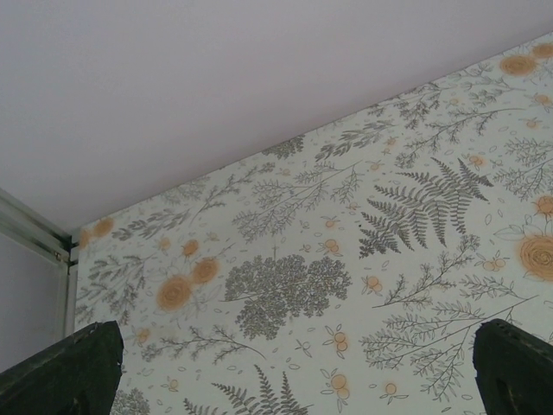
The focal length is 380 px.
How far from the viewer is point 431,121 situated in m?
0.442

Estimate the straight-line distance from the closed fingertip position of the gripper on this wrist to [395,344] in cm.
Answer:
25.7

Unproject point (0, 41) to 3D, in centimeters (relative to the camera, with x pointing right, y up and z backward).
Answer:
(-24.1, 14.5, -33.1)

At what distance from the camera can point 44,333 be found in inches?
17.85

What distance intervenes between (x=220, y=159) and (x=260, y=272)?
0.592 feet

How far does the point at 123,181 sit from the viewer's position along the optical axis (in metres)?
0.488

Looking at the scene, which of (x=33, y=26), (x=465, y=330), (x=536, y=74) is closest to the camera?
(x=465, y=330)

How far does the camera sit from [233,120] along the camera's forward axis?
1.515 ft

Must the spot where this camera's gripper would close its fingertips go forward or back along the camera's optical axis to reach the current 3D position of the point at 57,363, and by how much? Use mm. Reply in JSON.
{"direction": "back", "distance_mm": 22}

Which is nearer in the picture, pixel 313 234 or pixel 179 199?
pixel 313 234

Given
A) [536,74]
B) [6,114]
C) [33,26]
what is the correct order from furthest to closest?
[536,74], [6,114], [33,26]

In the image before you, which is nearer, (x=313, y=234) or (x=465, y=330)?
(x=465, y=330)

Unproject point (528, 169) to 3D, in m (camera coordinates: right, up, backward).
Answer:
(0.259, 0.040, -0.372)

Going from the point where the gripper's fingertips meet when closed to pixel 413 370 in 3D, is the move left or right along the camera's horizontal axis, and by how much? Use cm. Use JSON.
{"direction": "right", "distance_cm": 10.8}

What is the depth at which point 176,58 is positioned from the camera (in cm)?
38.3

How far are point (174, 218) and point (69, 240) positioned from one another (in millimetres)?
173

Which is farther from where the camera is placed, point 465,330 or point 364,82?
point 364,82

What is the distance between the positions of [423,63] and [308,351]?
0.375m

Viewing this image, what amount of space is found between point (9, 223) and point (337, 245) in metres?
0.391

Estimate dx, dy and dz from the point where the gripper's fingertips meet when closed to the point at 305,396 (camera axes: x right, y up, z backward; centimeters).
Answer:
(2.0, -12.6, -22.1)

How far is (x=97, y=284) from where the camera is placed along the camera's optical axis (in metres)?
0.447

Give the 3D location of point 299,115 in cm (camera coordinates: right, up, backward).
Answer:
(3.0, 11.8, -48.1)

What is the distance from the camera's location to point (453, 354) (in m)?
0.301

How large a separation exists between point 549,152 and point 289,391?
352mm

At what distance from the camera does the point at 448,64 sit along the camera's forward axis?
1.573ft

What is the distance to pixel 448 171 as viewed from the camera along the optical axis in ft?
1.303

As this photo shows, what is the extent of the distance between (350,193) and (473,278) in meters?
0.152
